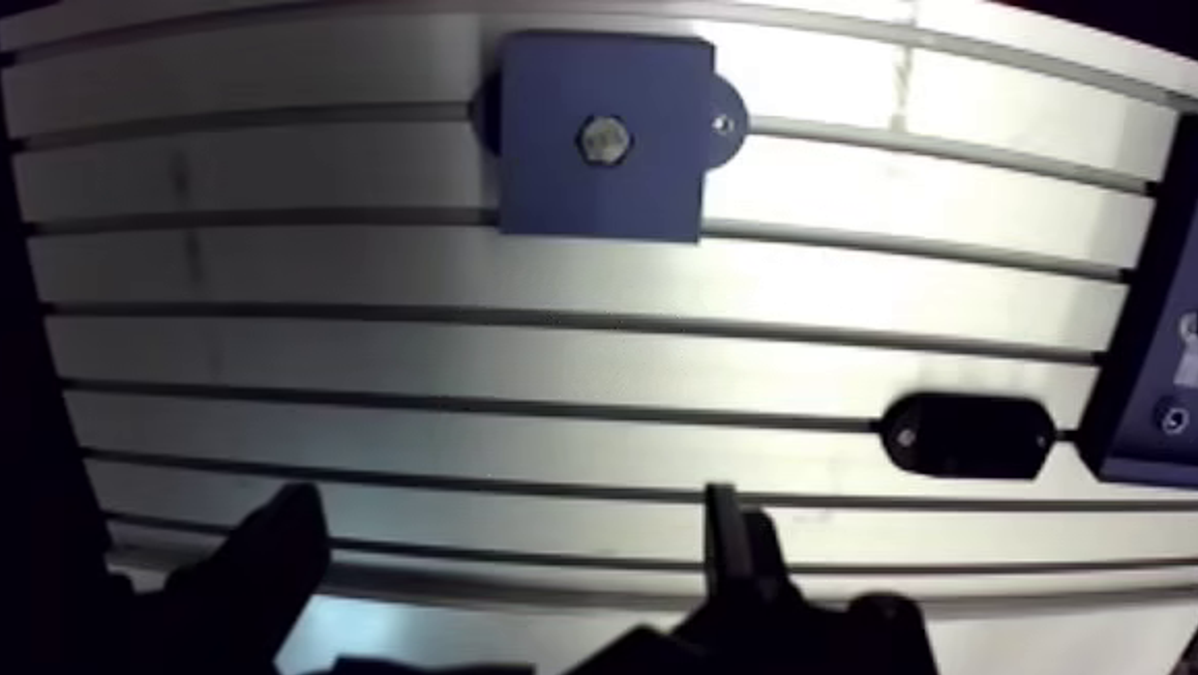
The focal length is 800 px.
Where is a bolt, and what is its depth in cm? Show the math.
Position in the image: (605, 135)
Edges: (578, 140), (632, 140)
Span in pixels = 632 − 578 = 54 px
True span ≈ 1.9 cm
Depth = focal length × true span ÷ span in pixels = 800 × 1.9 ÷ 54 = 28.1 cm
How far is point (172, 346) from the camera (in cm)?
38.1
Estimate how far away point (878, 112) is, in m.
0.328
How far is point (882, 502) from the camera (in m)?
0.438
